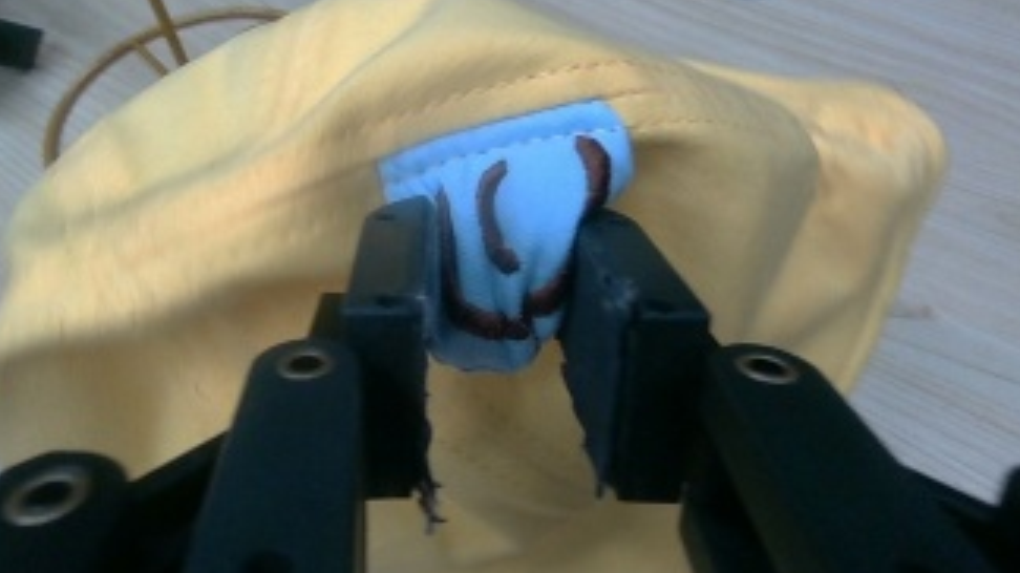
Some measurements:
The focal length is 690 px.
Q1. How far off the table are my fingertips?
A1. 6 inches

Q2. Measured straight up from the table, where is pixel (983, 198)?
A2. 0 inches

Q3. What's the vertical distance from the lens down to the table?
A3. 9 inches

